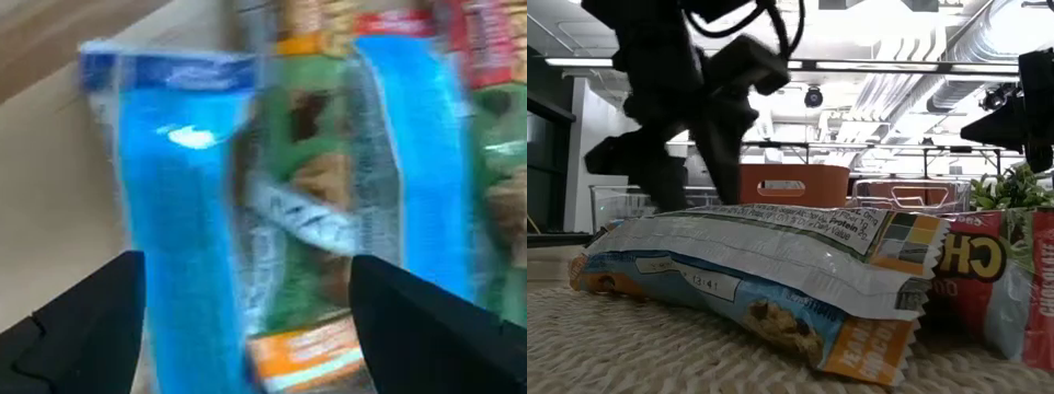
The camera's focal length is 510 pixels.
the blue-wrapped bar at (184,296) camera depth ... 5 inches
